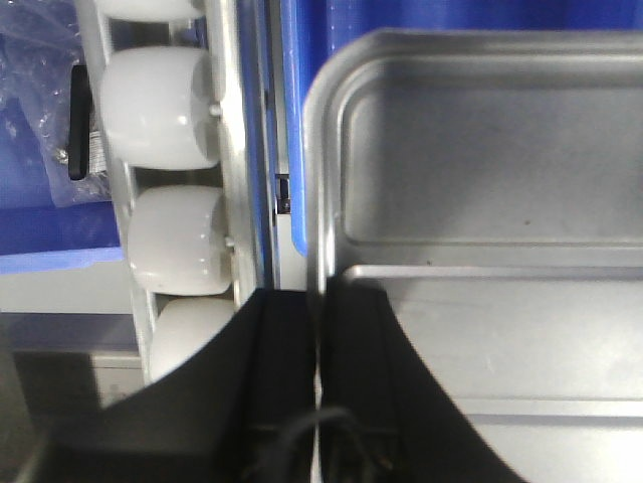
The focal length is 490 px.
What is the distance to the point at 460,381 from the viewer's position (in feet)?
0.434

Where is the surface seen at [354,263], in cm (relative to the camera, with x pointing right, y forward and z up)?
(1.0, 11.9, -1.0)

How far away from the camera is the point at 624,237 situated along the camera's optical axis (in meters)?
0.115

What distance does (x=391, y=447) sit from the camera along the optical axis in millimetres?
65

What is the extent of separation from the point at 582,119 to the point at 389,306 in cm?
5.6

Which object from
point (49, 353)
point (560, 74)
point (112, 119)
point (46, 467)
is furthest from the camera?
point (49, 353)

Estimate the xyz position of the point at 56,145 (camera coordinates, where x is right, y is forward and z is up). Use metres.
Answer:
(-0.293, 0.577, 0.085)

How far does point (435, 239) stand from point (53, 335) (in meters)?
0.166

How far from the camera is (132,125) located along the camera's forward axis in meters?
0.123

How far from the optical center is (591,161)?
0.107m

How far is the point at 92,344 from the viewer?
7.85 inches

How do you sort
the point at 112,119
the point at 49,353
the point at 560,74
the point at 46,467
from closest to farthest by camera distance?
1. the point at 46,467
2. the point at 560,74
3. the point at 112,119
4. the point at 49,353

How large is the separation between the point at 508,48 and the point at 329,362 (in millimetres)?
69

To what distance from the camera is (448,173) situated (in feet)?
0.362

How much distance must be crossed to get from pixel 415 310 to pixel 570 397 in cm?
4.9

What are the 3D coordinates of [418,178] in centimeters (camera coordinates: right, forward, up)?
(2.4, 11.1, 0.9)

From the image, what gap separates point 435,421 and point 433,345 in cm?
6.1

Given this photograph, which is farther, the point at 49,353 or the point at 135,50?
the point at 49,353

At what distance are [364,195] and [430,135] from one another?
1.9 centimetres

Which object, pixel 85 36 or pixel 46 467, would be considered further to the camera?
pixel 85 36

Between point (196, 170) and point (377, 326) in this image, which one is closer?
point (377, 326)

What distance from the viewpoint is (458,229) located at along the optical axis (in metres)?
0.116

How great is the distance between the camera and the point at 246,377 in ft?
0.250
